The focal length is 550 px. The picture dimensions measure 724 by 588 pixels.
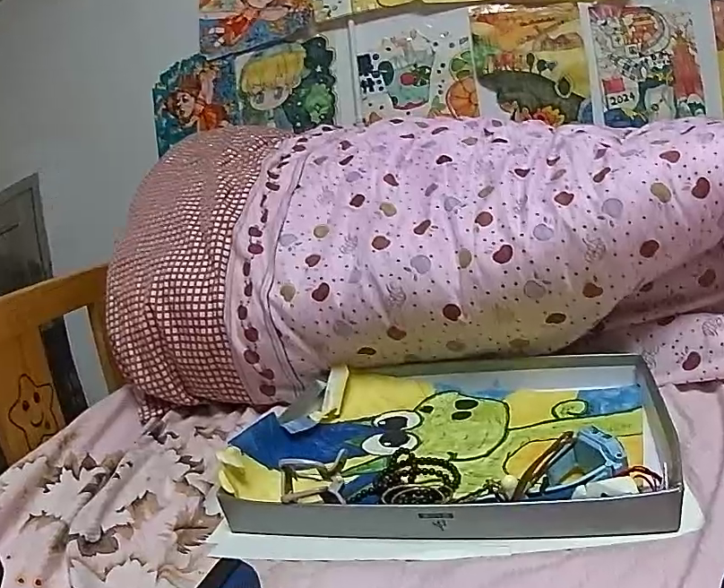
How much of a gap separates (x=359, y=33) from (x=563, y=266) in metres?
0.97

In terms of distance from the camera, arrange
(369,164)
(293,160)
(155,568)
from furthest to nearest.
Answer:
1. (293,160)
2. (369,164)
3. (155,568)

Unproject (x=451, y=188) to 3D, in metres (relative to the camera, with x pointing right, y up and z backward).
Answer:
(0.090, 0.112, -0.570)

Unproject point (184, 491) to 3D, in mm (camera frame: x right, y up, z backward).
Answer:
(-178, -178, -488)

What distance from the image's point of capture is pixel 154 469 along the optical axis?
0.54 metres

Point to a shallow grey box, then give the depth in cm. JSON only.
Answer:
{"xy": [452, 518], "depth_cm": 33.2}

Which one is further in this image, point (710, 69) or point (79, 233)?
point (79, 233)

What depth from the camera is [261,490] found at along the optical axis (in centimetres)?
44.4

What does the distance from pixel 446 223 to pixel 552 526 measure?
32.0 cm

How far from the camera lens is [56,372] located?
1.64 metres

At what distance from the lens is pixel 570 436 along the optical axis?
1.231 feet

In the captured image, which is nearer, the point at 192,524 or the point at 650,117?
the point at 192,524

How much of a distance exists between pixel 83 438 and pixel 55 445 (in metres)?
0.05

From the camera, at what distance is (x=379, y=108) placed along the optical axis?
1.24m

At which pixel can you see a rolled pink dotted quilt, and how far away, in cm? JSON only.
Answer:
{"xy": [501, 249], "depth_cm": 49.9}

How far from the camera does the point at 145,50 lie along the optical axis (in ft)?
4.37

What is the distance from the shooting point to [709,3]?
1.02 meters

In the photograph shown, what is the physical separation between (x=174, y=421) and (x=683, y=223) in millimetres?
616

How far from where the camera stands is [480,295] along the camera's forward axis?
506 mm
